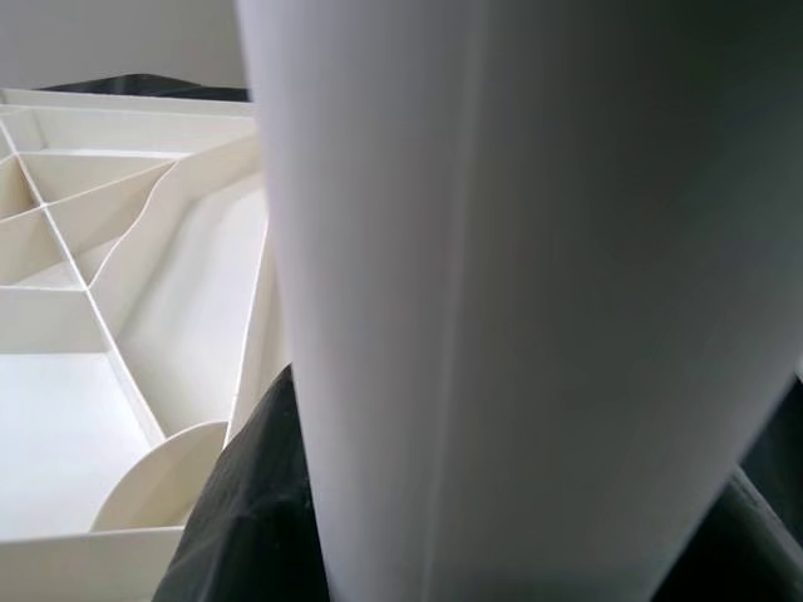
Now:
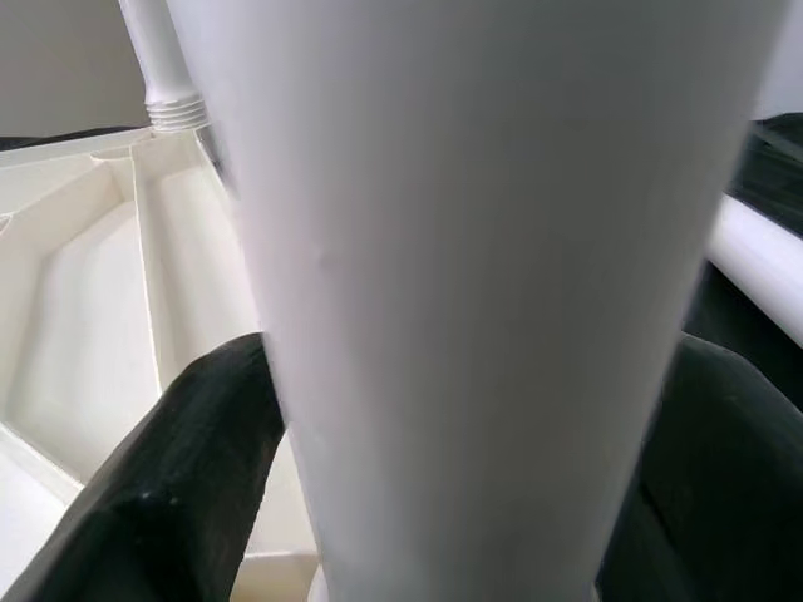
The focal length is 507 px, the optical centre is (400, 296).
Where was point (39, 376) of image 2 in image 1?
[165, 294]
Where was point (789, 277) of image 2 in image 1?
out of view
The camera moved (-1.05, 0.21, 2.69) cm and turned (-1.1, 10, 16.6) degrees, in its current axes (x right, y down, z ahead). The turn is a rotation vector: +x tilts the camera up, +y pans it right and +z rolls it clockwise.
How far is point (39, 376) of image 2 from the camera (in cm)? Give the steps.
In image 1: (165, 294)
Lens distortion: small
With the camera's turn undone = (165, 294) rotated by (1.1, -10, -16.6) degrees = (58, 371)
Parallax in x = 58 − 39 = 19 px
Pixels from centre = 58 − 400 = -342 px
Depth = (focal length × move right − pixels from centre × move ahead) / parallax = (507 × (-1.05) − (-342) × 2.69) / 19 = (-532.35 − (-919.98)) / 19 = 387.63 / 19 = 20.4 cm
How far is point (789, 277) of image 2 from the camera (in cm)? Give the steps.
In image 1: out of view, so can't triangulate
Depth by eye ≈ 19.7 cm
